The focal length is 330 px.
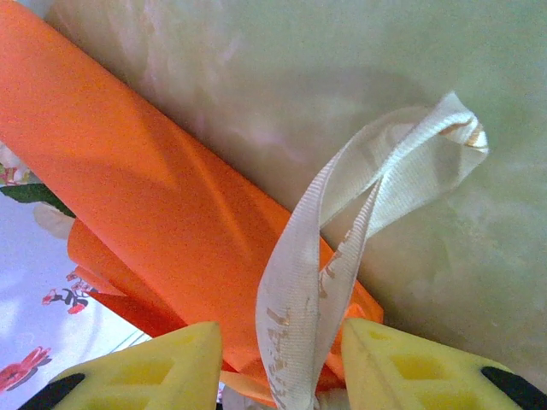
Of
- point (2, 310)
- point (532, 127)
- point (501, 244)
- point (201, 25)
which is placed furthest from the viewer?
point (2, 310)

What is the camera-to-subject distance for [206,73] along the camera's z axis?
140mm

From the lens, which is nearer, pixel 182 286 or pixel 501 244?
pixel 501 244

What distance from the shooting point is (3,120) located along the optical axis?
6.42 inches

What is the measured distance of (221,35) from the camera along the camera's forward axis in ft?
0.40

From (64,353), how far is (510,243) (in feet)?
2.50

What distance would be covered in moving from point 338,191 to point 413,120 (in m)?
0.03

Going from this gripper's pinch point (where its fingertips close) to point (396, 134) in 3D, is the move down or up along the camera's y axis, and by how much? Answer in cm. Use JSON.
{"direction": "up", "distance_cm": 5.5}

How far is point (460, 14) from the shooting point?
0.231ft

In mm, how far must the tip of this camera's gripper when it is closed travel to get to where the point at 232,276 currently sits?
45

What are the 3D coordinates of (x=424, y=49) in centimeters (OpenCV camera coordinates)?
(3.6, -3.7, 7.9)

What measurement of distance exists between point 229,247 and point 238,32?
3.15 inches

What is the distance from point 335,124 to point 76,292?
23.05 inches

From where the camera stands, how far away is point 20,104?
0.16 metres

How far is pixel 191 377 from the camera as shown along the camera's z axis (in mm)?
66

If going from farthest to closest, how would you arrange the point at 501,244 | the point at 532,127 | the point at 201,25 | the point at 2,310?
the point at 2,310, the point at 201,25, the point at 501,244, the point at 532,127

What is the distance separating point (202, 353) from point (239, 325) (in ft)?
0.19

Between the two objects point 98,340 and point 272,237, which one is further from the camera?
point 98,340

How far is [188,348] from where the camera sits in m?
0.07

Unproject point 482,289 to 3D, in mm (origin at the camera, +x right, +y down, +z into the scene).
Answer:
(66, 27, 106)

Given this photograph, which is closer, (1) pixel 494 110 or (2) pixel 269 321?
(1) pixel 494 110

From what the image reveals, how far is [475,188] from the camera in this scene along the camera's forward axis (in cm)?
8.9

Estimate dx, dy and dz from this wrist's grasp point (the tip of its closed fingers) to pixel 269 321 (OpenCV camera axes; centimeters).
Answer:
(-0.4, 0.0, 1.1)

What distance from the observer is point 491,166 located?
83 mm

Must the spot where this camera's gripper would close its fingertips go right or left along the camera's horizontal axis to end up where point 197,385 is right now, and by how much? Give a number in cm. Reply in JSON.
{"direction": "left", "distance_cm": 1.8}

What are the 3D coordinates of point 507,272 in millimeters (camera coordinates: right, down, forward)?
(68, 20, 97)

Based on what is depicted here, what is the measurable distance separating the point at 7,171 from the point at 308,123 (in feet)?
0.61
